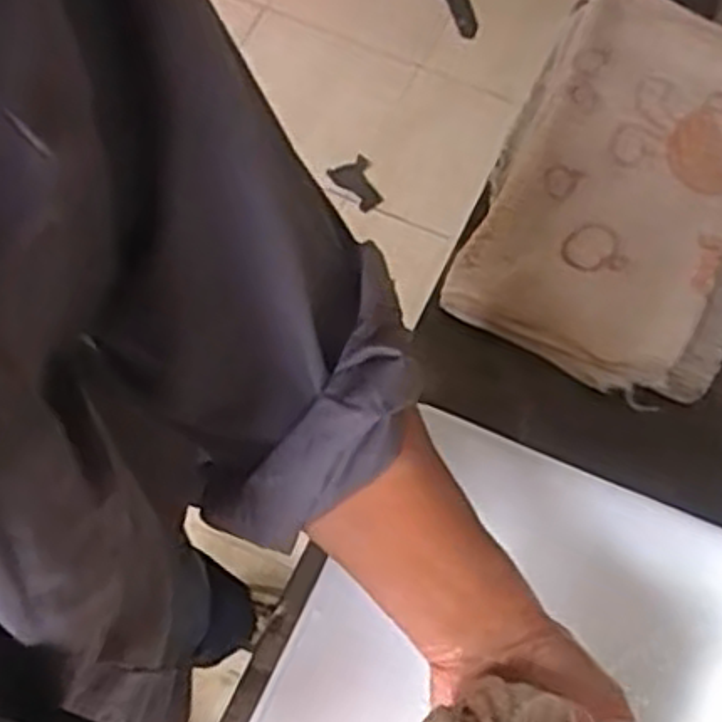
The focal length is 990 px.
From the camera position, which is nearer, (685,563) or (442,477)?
(442,477)

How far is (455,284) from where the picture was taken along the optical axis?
2.626ft

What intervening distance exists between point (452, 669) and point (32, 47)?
1.230 ft

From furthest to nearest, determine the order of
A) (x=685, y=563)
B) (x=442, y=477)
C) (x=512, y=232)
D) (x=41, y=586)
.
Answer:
(x=512, y=232) > (x=685, y=563) > (x=442, y=477) > (x=41, y=586)

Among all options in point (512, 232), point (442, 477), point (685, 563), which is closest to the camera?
point (442, 477)

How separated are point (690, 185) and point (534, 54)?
137.7 centimetres

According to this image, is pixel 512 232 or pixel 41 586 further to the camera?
pixel 512 232

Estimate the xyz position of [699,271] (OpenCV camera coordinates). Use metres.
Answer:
(0.275, -0.071, 0.812)

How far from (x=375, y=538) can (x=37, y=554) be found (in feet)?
0.752

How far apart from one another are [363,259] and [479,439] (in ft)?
0.755

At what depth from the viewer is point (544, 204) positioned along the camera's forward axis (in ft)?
2.741

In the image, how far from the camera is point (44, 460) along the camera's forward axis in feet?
0.812

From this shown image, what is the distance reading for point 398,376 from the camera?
40.0 cm

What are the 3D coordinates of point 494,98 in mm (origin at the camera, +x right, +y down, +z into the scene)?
(271, -521, 2068)

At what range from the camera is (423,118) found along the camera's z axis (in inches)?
81.75

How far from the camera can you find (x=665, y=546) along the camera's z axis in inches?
23.68

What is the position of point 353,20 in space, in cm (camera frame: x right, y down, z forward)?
(-1.3, -69.4, 215.7)

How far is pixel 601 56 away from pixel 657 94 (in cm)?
6.3

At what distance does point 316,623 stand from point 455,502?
136mm

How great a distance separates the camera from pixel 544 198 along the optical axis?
0.840 meters

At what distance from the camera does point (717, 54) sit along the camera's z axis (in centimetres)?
94.7

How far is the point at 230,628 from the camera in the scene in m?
1.288

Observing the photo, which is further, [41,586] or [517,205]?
[517,205]
